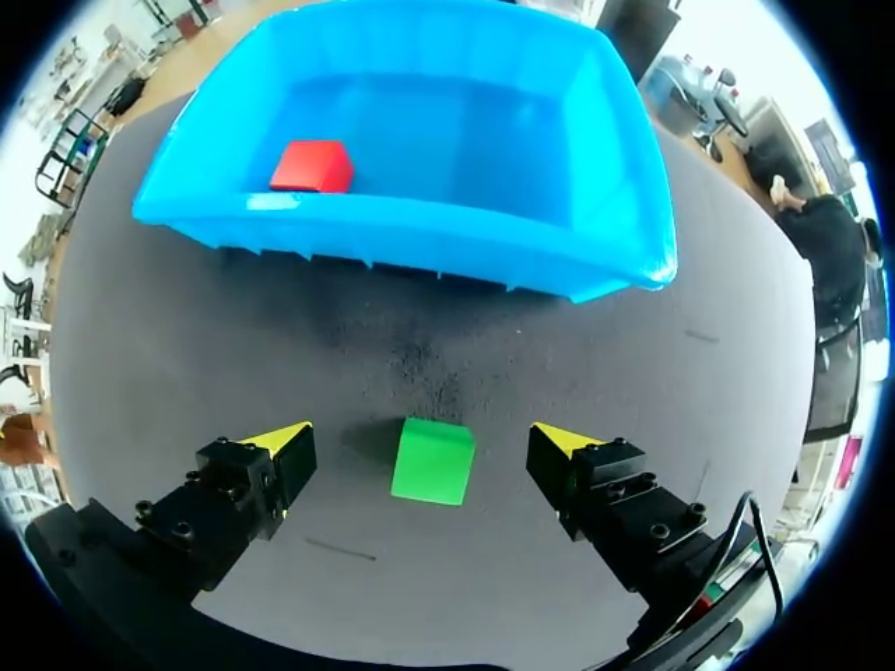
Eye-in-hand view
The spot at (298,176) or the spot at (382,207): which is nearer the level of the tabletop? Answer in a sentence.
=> It's the spot at (298,176).
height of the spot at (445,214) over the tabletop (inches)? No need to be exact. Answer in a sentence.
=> It's 3 inches up.
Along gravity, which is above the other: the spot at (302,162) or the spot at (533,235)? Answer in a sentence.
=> The spot at (533,235) is higher.
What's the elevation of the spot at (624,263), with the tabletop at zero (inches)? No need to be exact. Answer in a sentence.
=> It's 3 inches up.
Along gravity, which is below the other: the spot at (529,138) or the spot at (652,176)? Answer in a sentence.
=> It's the spot at (529,138).
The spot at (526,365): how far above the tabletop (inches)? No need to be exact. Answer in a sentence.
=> It's 0 inches up.
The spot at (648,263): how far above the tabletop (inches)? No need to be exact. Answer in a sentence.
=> It's 3 inches up.
